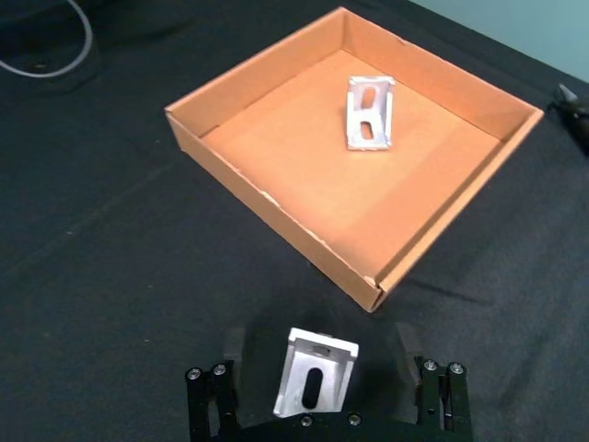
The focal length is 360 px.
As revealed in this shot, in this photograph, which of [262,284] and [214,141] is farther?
[214,141]

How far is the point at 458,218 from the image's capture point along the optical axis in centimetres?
26.8

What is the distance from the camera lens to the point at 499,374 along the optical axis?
0.697ft

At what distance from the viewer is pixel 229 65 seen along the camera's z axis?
35.7 centimetres

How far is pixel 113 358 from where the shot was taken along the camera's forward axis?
21.4 cm

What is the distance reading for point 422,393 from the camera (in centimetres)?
12.5

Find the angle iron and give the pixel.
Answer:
(317, 379)

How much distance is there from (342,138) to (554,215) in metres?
0.172

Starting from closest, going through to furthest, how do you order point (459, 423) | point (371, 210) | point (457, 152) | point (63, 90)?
point (459, 423) < point (371, 210) < point (457, 152) < point (63, 90)

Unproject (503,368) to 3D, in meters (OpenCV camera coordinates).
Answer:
(0.125, 0.088, 0.214)

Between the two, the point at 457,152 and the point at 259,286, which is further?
the point at 457,152

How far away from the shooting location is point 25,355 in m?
0.214

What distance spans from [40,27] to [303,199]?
35.3 centimetres

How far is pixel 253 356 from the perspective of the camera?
0.709 feet

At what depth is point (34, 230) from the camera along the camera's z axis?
0.258 meters

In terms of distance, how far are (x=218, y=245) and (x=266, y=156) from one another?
0.086m

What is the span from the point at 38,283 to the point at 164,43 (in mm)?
267

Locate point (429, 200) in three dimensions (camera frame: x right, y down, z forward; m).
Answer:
(0.103, -0.016, 0.274)
